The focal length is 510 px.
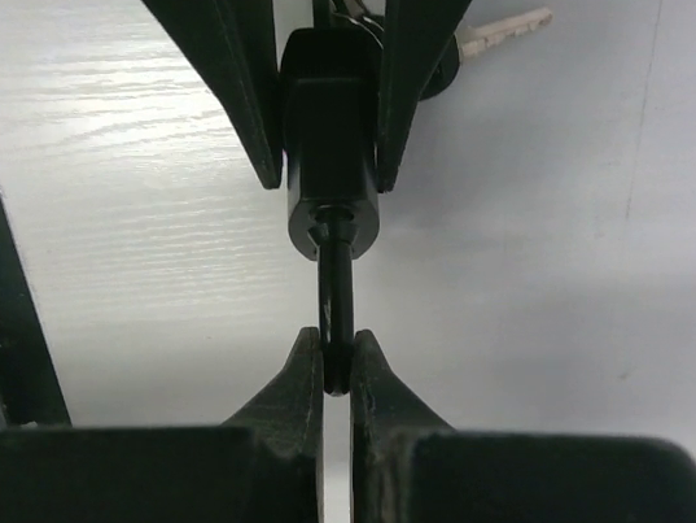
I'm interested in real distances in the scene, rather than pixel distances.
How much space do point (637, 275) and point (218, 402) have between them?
0.180 m

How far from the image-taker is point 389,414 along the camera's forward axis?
3.26 inches

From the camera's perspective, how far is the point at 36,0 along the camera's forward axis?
164 mm

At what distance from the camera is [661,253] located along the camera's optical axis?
0.647 feet

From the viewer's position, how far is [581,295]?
0.202 meters

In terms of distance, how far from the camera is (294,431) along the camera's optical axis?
0.245 ft

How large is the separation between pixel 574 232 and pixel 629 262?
2.7cm

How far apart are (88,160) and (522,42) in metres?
0.156

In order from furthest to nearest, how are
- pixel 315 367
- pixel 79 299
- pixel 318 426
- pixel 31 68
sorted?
1. pixel 79 299
2. pixel 31 68
3. pixel 315 367
4. pixel 318 426

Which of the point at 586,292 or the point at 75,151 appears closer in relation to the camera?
the point at 75,151

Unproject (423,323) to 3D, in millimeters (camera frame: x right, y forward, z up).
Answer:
(30, 206, -25)

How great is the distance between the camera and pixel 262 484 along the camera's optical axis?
3.8cm

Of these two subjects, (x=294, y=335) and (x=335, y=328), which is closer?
(x=335, y=328)

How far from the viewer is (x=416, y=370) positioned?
213 mm

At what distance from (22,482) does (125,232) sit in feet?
0.569

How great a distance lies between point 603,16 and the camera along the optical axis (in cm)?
16.8

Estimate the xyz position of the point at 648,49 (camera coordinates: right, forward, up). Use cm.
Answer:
(10.1, 17.2, 7.1)

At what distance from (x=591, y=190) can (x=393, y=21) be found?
124mm

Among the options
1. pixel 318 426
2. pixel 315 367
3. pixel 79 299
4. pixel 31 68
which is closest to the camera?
pixel 318 426

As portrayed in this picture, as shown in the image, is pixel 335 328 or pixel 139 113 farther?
pixel 139 113

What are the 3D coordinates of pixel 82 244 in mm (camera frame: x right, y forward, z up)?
(-102, 192, 6)

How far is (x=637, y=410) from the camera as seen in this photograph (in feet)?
0.728

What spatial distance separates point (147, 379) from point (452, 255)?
13.8 centimetres
